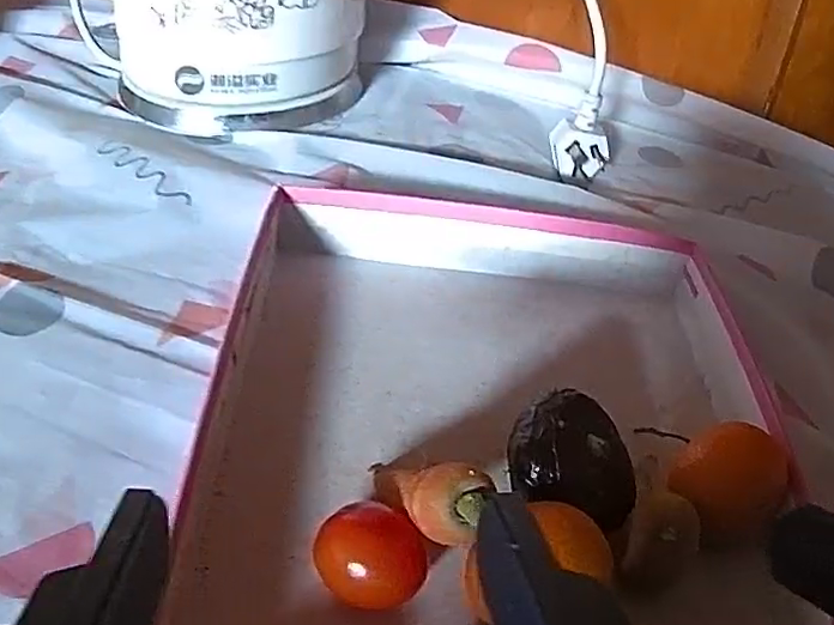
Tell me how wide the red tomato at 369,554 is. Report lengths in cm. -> about 2.8 cm
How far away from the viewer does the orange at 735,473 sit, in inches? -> about 7.6 in
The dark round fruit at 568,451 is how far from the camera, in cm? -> about 19.9 cm
